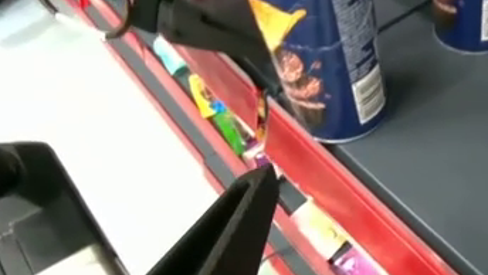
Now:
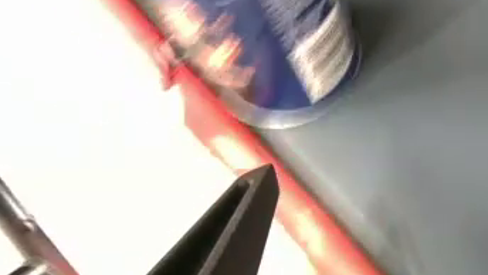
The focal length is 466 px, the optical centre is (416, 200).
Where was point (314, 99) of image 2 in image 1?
[361, 121]
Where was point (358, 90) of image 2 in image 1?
[390, 123]
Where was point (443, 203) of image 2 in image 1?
[446, 187]
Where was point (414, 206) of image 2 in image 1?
[426, 189]
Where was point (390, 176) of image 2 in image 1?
[410, 171]
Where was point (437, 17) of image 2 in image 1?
[445, 81]
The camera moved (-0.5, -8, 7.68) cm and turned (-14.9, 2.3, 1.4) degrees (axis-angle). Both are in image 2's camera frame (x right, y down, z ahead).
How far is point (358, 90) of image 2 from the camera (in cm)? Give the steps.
Same point in image 1: (390, 123)
Lens distortion: small
Without the rotation = (390, 123) rotated by (14.9, -2.3, -1.4) degrees = (365, -10)
Disparity in y = -10 - 90 = -100 px
Pixels from centre = -10 - 200 = -210 px
Depth = (focal length · move down - pixels from centre · move ahead) / disparity = (466 · (-8) - (-210) · 7.68) / (-100) = (-3728 - (-1612.8)) / (-100) = -2115.2 / (-100) = 21.2 cm
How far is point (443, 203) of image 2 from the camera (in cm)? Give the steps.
Same point in image 1: (446, 187)
Lens distortion: small
Without the rotation = (446, 187) rotated by (14.9, -2.3, -1.4) degrees = (426, 62)
Disparity in y = 62 - 203 = -141 px
Pixels from centre = 62 - 200 = -138 px
Depth = (focal length · move down - pixels from centre · move ahead) / disparity = (466 · (-8) - (-138) · 7.68) / (-141) = (-3728 - (-1059.84)) / (-141) = -2668.16 / (-141) = 18.9 cm
